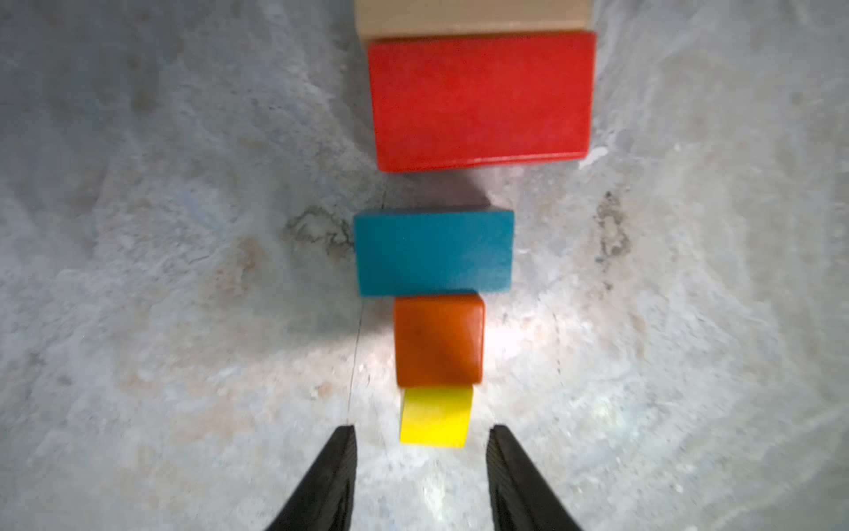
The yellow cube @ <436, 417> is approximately 2.5 cm in width.
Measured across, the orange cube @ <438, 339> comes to 2.9 cm.
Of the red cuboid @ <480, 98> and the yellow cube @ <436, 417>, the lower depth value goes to the red cuboid.
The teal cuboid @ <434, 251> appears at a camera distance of 9.4 cm.
